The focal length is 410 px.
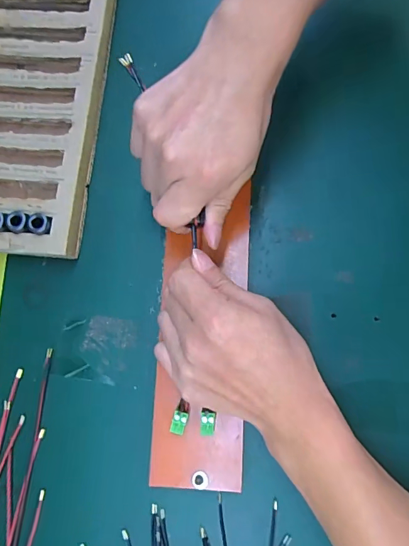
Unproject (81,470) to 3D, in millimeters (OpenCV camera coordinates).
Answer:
(-99, 159, 334)

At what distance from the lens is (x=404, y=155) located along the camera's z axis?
0.371 m

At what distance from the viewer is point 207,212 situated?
29.2 centimetres

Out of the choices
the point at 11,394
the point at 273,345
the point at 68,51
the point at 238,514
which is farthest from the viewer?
the point at 68,51

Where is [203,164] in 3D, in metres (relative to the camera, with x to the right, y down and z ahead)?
(0.000, -0.070, 0.260)

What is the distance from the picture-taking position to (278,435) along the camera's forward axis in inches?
10.76

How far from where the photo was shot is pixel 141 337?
34.7cm

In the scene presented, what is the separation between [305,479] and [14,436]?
0.233m

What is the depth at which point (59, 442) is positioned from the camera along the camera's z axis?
0.338m

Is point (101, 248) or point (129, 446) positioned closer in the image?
point (129, 446)

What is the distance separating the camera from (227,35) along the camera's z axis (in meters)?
0.264

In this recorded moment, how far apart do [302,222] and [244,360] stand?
5.93 inches

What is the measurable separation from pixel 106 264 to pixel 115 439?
0.147m

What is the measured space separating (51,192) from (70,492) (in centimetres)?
25.6

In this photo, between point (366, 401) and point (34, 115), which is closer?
point (366, 401)

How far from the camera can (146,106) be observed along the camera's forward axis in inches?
11.06

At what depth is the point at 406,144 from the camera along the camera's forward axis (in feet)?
1.230

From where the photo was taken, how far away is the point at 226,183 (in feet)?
0.910

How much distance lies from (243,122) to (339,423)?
0.206 meters

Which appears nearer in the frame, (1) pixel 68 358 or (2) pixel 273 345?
(2) pixel 273 345

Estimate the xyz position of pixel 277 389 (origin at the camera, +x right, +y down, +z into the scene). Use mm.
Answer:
(47, 74, 261)

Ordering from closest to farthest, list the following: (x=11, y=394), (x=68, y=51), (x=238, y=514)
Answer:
(x=238, y=514) → (x=11, y=394) → (x=68, y=51)

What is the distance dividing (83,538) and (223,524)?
0.362 ft
